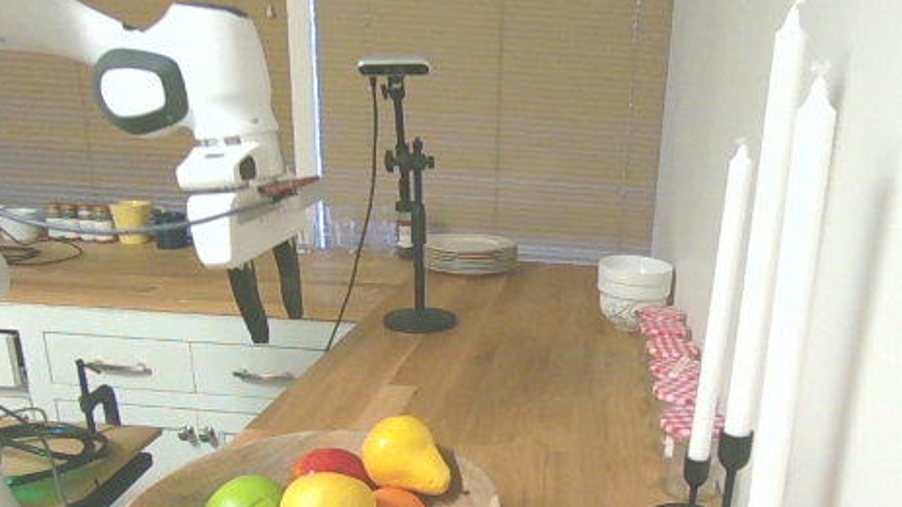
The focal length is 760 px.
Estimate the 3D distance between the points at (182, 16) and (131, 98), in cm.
9.5
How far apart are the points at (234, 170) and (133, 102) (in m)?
0.128
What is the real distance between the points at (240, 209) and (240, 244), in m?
0.038
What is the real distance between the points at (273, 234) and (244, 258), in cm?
5.8
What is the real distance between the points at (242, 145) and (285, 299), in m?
0.203
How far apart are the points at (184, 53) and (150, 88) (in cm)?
4.7
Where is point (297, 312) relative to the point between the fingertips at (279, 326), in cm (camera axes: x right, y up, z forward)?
0.9, 1.8, 3.5
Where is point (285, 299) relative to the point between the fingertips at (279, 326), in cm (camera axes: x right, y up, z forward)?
-0.3, 3.4, 3.1
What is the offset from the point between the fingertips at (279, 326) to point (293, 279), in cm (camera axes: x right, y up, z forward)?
0.9, 5.6, 2.0
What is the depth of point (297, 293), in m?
0.905
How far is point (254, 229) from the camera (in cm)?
79.7
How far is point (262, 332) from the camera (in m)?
0.830
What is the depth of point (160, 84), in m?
0.744
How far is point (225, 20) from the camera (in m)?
0.738
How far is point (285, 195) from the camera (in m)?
0.872
